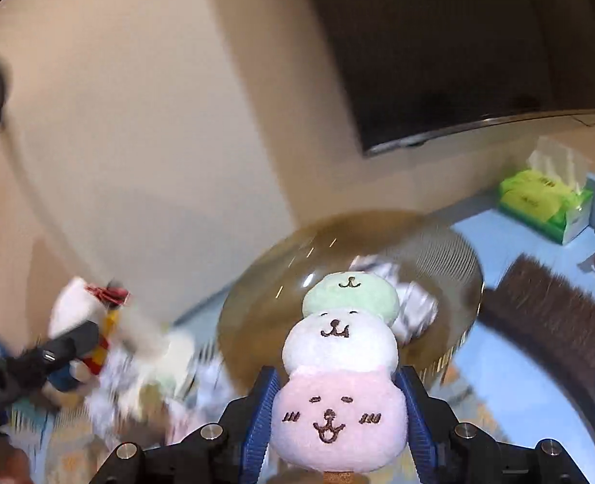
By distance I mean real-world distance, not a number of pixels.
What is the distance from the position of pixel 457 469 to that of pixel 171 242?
1.370ft

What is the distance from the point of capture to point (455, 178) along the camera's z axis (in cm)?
44.2

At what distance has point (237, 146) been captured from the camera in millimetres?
366

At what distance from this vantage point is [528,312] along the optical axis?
0.219 meters

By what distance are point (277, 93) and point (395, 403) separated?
0.361 metres

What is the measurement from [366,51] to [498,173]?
0.368 m

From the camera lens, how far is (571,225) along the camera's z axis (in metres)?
0.276

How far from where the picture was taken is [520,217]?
1.182 ft

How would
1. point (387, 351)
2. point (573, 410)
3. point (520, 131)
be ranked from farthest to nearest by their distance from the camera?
point (520, 131)
point (573, 410)
point (387, 351)

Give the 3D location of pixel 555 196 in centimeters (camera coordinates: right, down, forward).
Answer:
(34.6, -8.3, 29.4)

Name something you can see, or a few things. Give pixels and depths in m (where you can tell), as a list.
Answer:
- green tissue box [544, 201]: 0.305 m
- brown brush [568, 322]: 0.185 m
- brown woven basket [457, 254]: 0.274 m
- three-ball plush skewer [339, 366]: 0.105 m
- dark wall screen [476, 51]
- white doll [78, 308]: 0.145 m

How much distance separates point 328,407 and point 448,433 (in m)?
0.040

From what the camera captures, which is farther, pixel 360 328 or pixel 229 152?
pixel 229 152

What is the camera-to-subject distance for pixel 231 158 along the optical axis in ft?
1.219

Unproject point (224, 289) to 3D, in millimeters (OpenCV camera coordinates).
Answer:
(-115, 71, 448)

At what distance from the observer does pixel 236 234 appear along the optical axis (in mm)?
416

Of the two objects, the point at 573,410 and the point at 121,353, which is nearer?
the point at 573,410

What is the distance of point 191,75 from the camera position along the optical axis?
1.026 ft
